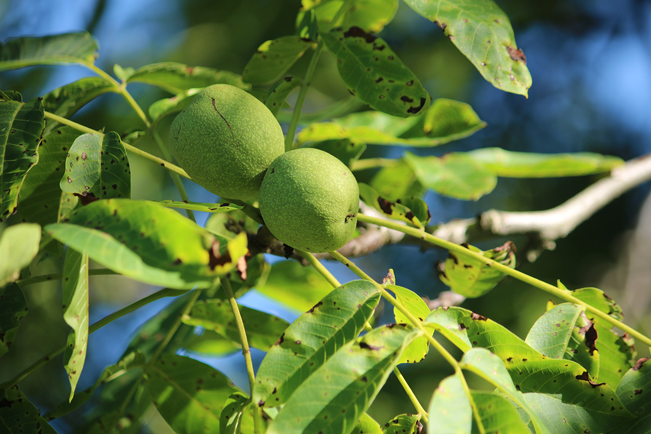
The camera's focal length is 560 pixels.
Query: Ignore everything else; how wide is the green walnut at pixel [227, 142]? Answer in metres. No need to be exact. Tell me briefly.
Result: 0.05 meters or so.
